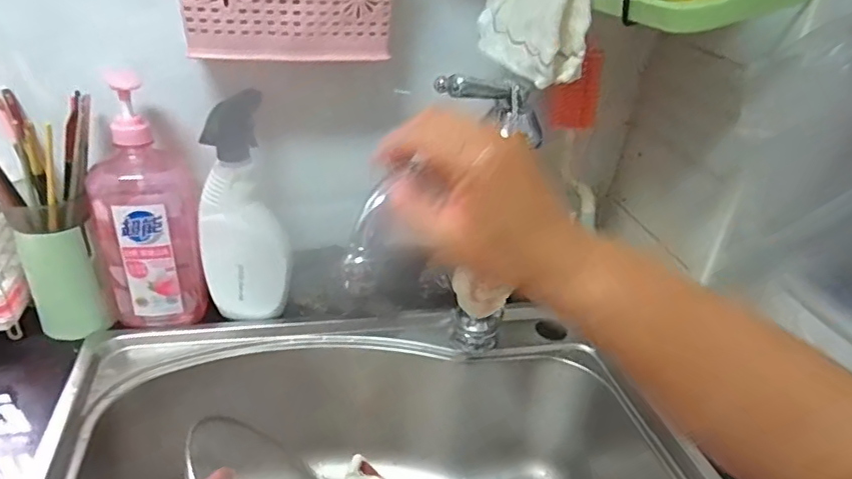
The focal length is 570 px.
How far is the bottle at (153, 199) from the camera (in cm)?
60.0
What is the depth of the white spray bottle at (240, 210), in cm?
60.4
